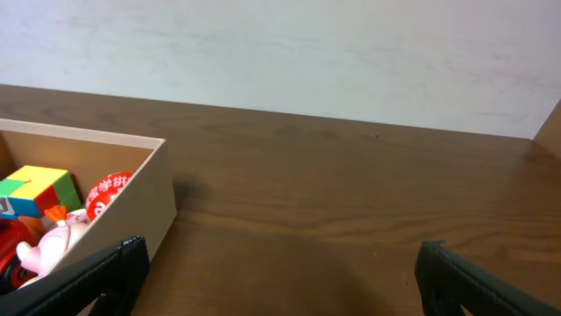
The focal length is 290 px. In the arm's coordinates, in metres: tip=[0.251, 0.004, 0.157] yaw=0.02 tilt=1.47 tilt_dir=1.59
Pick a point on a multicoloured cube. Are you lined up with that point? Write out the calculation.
Multicoloured cube: at (38, 188)
Going straight down, the gripper lands: below the image
Offset right in the image ≈ -0.238 m
Offset up in the image ≈ 0.162 m
Image right, in the arm's axes = (cos(yaw), sin(yaw)) = (cos(0.02), sin(0.02)) = (1.000, 0.020)
Image up, in the arm's axes = (-sin(yaw), cos(yaw)) = (-0.020, 1.000)
Move = offset right * image right + offset up * image up = -0.238 * (1.000, 0.020) + 0.162 * (-0.020, 1.000) = (-0.241, 0.157) m
Target = tip + move = (0.251, 0.004) + (-0.241, 0.157) = (0.010, 0.161) m
Distance to move = sqrt((-0.241)^2 + 0.157^2) = 0.288 m
Lined up (within 0.02 m)? 0.288 >= 0.02, so no
